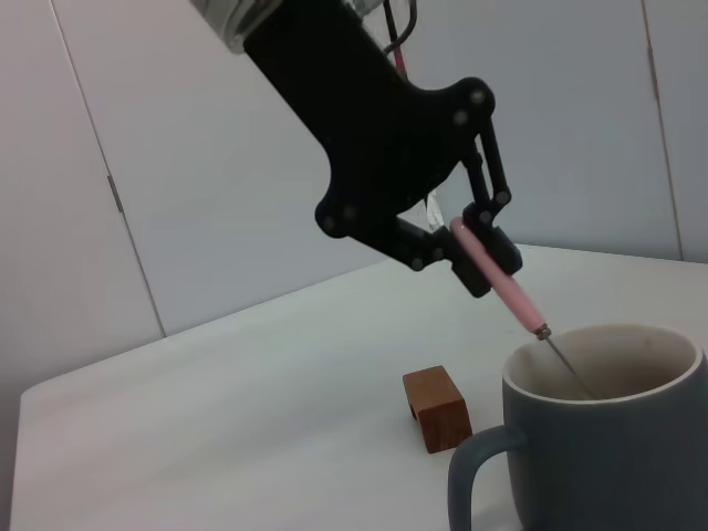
the spot at (362, 427) depth estimate: 484 mm
depth excess of the spot at (6, 60) over the spot at (672, 173): 171 mm
deeper object, the spot at (574, 111) vs the spot at (236, 268): the spot at (236, 268)
